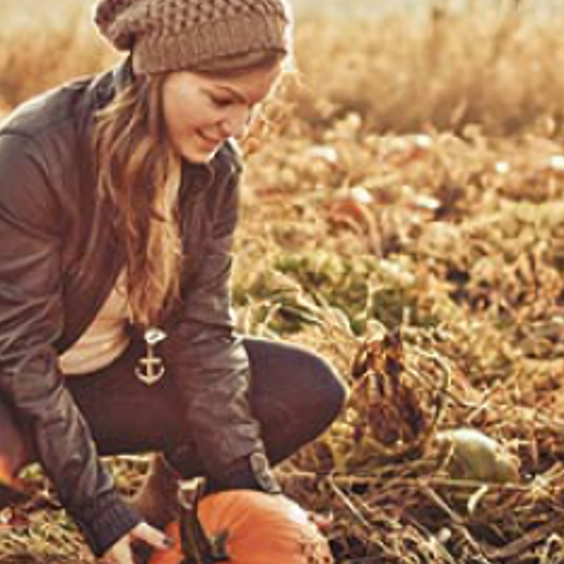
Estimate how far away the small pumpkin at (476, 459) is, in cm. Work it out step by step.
Endpoints: (435, 452), (518, 458)
Actual size ~ 22.1 cm
Apparent size = sqrt((518 - 435)**2 + (458 - 452)**2) = 83 px
Focal length ~ 1000 px
Distance from the camera = focal length * actual size / apparent size = 1000 * 22.1 / 83 = 266.3 cm
